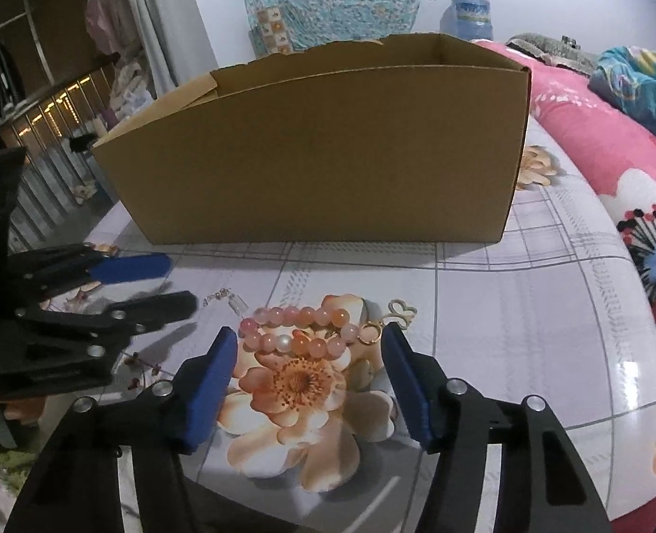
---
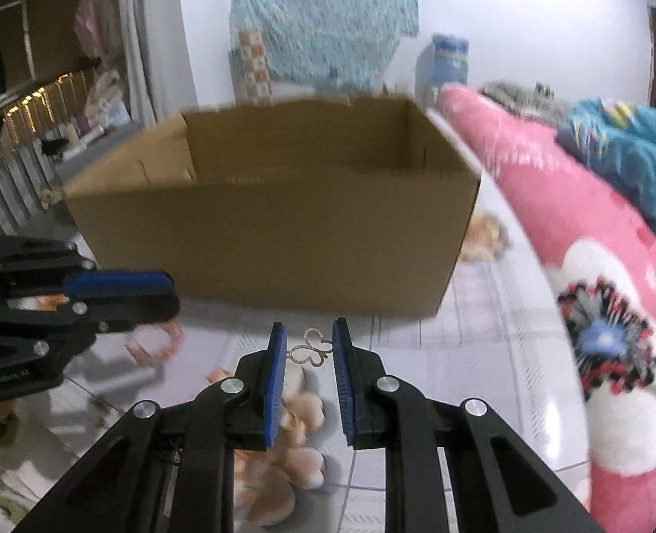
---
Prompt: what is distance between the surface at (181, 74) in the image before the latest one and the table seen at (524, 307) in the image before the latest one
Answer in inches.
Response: Approximately 80.1 in.

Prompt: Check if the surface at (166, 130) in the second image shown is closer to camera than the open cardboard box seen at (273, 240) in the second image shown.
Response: No.

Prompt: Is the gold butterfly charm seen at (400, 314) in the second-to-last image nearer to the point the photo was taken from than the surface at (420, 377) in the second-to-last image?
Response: No.

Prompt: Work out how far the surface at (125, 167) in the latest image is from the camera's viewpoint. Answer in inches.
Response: Approximately 9.2 in.

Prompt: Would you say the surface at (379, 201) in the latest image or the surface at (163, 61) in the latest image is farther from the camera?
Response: The surface at (163, 61) in the latest image.

